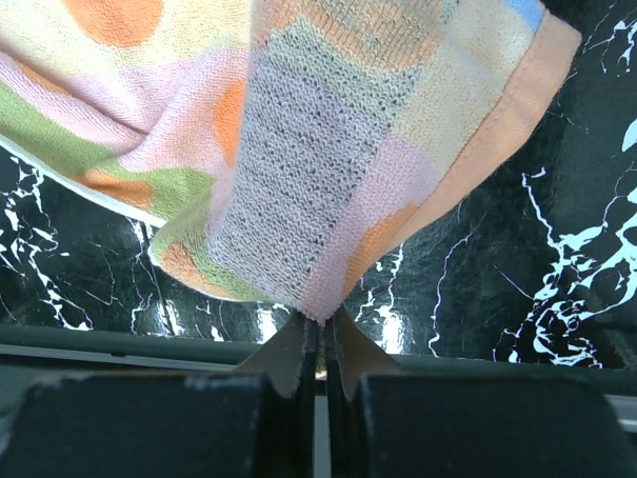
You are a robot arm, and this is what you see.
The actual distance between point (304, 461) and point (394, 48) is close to 0.11 meters.
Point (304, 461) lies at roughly 0.06 meters from the camera.
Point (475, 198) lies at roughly 0.20 meters from the camera.
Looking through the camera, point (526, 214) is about 0.20 meters away.
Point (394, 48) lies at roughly 0.12 meters from the camera.
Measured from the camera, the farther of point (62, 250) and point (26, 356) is point (26, 356).
